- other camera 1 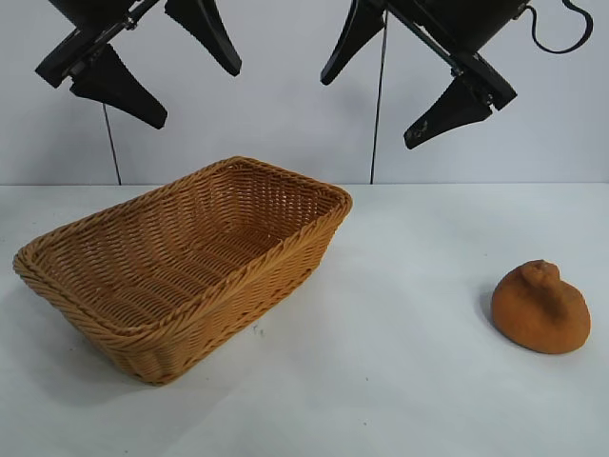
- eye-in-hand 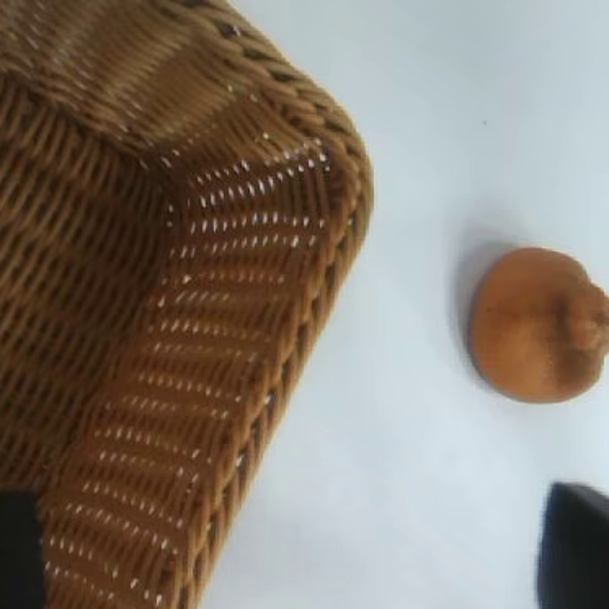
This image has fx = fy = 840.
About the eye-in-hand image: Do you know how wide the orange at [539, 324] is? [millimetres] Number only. 77
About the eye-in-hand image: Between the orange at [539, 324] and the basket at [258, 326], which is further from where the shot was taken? orange
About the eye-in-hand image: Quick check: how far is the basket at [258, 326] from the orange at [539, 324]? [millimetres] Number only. 199
